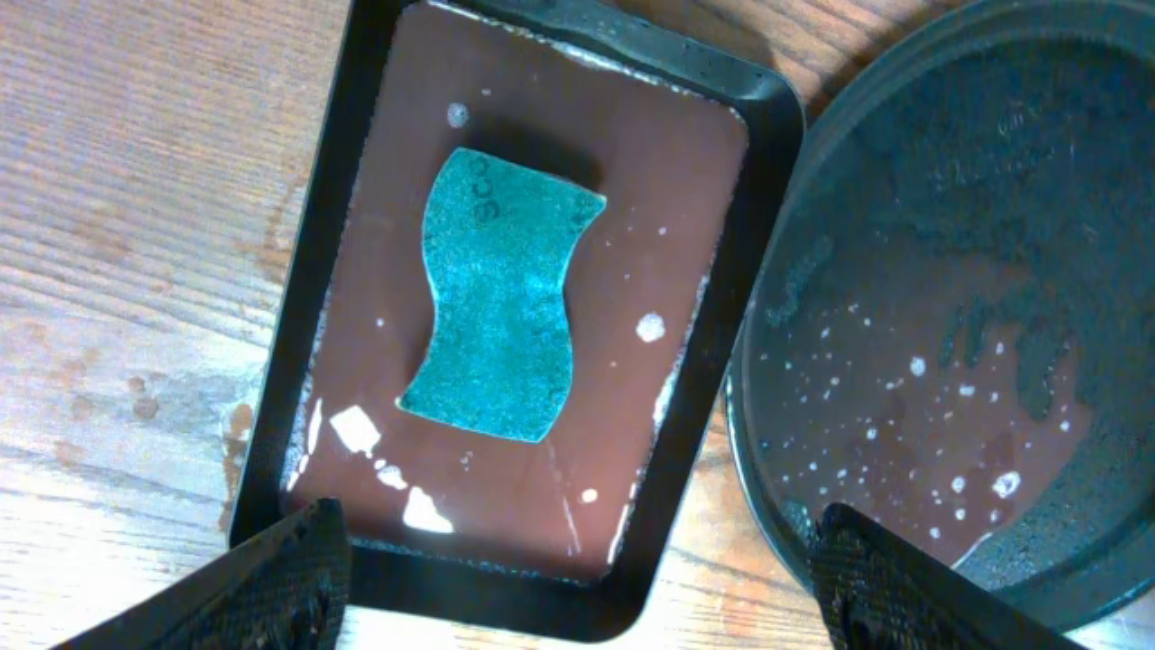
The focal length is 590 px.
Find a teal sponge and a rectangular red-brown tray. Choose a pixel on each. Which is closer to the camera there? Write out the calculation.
Teal sponge: pixel (498, 298), depth ~ 25.1 cm
Rectangular red-brown tray: pixel (713, 235), depth ~ 28.9 cm
Compare the depths: 25.1 < 28.9
Closer: teal sponge
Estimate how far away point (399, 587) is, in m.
0.28
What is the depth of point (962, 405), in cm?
32.9
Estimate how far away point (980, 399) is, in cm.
33.1
